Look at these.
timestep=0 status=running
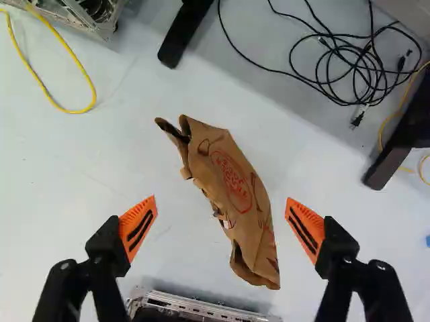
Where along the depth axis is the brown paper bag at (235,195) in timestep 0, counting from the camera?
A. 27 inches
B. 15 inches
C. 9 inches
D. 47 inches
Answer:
B. 15 inches
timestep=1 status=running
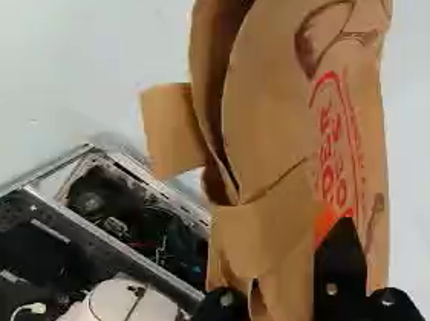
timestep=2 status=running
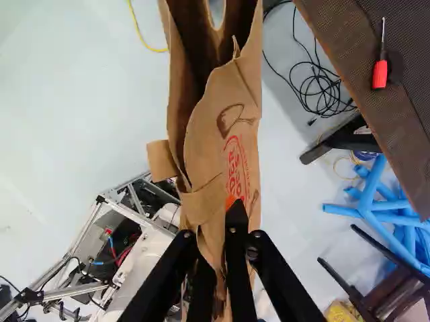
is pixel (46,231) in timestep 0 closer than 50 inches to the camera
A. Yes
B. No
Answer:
A. Yes
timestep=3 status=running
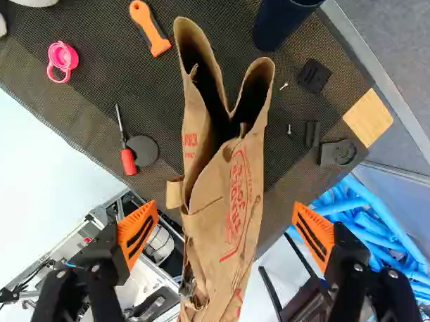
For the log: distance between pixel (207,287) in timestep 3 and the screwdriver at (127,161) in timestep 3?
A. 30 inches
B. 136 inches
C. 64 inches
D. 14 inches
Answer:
D. 14 inches
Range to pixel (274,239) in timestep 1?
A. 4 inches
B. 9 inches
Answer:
A. 4 inches
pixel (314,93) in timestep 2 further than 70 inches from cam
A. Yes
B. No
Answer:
B. No
